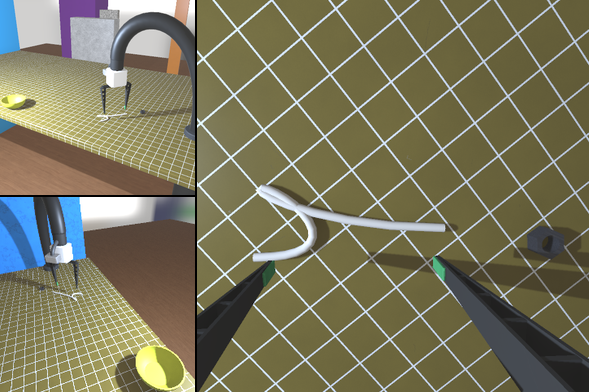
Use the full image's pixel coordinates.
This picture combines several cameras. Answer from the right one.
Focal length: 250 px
Input: if the hand moves 5cm straight ahead, does it still fall short of the nut at (551, 245)
A) No
B) Yes
Output: A
Input: Does the nut at (551, 245) lie left or right of the jaws?
A) right
B) left
Output: A
